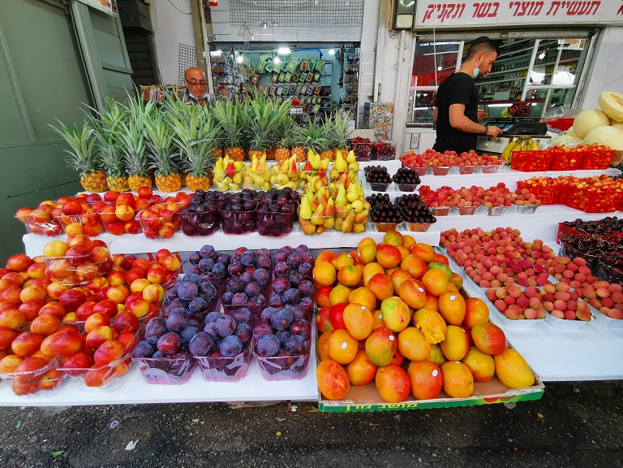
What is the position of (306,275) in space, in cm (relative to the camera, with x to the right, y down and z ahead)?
(-3, 21, 147)

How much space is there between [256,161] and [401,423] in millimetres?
2060

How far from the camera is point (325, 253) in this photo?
5.40ft

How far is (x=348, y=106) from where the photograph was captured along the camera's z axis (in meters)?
6.66

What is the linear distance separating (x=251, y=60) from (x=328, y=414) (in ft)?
23.0

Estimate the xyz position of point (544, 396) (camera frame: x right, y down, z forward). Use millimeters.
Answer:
(1518, 1053, 1937)

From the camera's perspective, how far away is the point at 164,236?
6.29ft

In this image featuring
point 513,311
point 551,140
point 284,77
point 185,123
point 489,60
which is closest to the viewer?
point 513,311

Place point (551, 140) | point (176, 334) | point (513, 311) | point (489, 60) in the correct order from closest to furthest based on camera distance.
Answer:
point (176, 334) < point (513, 311) < point (489, 60) < point (551, 140)

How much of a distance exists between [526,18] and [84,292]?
7.46m

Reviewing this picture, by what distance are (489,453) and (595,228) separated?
1691 millimetres

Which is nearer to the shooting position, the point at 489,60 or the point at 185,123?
the point at 185,123

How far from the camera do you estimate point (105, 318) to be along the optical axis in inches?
48.5

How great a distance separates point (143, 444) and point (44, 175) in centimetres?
327

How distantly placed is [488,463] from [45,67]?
545 cm

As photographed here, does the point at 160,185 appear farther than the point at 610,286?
Yes

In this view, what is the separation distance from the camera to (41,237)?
2.03 metres

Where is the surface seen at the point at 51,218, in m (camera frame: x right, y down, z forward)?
(-1.73, -0.11, 1.98)

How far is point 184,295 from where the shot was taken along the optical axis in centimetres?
130

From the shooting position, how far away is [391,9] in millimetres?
5422

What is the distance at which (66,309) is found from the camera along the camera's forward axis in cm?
136

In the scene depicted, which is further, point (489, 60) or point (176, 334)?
point (489, 60)

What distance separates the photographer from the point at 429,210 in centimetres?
203
